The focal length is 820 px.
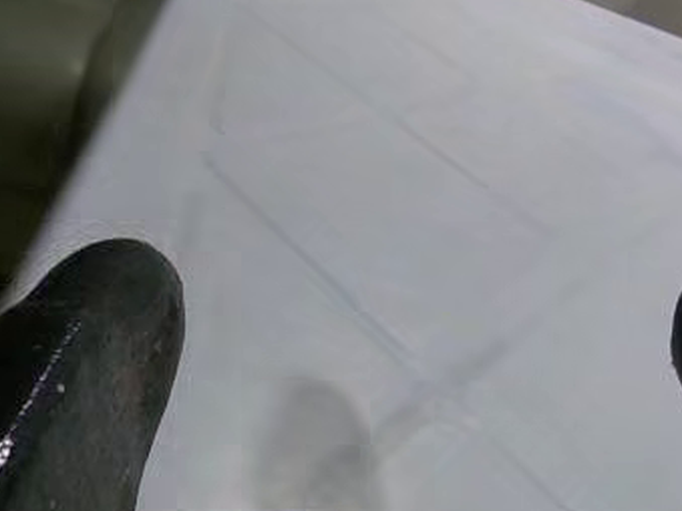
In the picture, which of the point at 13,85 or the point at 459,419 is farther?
the point at 13,85

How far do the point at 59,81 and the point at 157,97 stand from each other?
2.431ft

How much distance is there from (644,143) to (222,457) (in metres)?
0.37

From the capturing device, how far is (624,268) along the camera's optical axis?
30.5 centimetres

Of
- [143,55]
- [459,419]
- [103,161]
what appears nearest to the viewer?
[459,419]

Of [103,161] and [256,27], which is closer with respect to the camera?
[103,161]

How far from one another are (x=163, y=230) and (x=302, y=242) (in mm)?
41

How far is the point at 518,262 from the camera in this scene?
0.28 m

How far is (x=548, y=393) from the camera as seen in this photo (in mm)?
219

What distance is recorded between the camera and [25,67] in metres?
0.95

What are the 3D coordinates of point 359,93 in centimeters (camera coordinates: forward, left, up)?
(36.4, -0.8, 7.3)

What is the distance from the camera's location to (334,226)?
0.842 ft

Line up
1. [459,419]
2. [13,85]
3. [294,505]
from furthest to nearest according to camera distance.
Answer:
[13,85] → [459,419] → [294,505]

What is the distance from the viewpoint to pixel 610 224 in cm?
33.8

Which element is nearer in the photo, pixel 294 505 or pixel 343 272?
pixel 294 505

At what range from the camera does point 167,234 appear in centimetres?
22.1

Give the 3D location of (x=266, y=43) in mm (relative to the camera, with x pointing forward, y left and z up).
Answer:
(380, 35, 100)

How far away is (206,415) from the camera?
0.560 feet

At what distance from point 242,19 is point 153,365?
0.33m

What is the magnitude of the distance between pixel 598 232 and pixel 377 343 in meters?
0.15

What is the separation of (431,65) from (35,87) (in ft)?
2.18

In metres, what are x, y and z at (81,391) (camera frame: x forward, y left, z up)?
(0.072, 0.022, -0.012)

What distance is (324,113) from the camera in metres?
0.33
